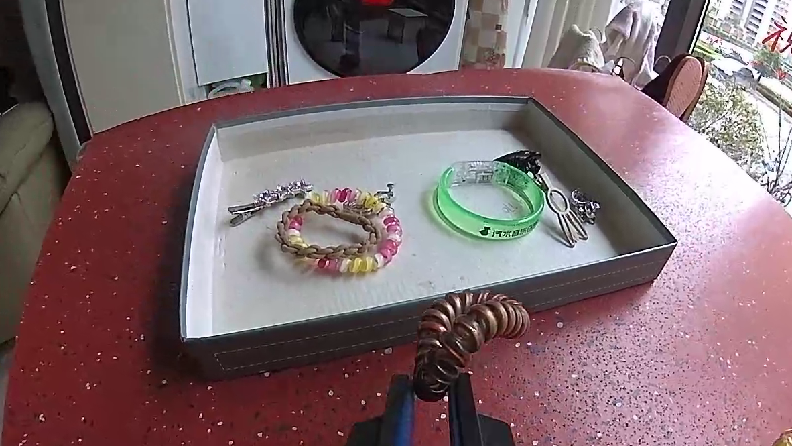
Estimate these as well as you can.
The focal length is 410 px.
A grasp on the green wristband requires a jaw opening of about 0.078 metres.
